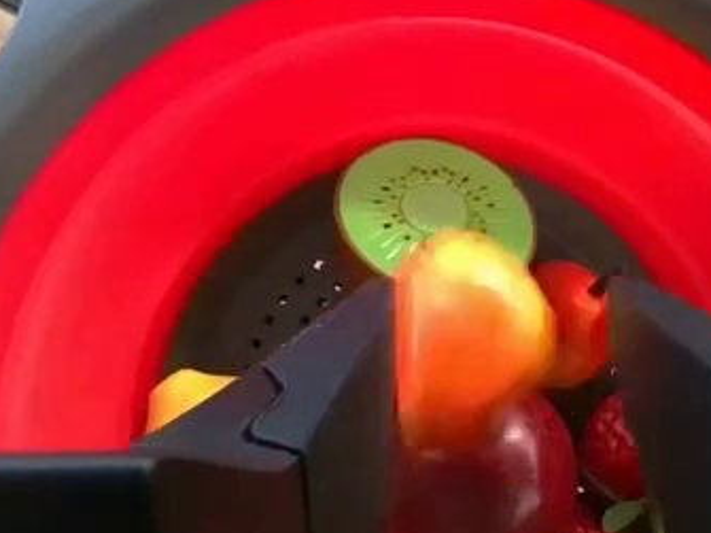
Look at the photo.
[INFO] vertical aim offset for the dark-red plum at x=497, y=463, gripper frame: Down by 4.3 centimetres
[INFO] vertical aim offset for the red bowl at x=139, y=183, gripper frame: Up by 0.6 centimetres
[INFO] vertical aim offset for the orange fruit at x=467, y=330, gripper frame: Down by 1.0 centimetres
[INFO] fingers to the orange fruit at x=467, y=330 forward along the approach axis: 0.8 centimetres
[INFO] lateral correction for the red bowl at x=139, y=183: Left
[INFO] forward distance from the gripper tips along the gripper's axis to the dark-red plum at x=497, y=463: 1.2 centimetres
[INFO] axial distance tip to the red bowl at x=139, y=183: 3.7 centimetres
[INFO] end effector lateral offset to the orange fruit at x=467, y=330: Left by 0.8 centimetres
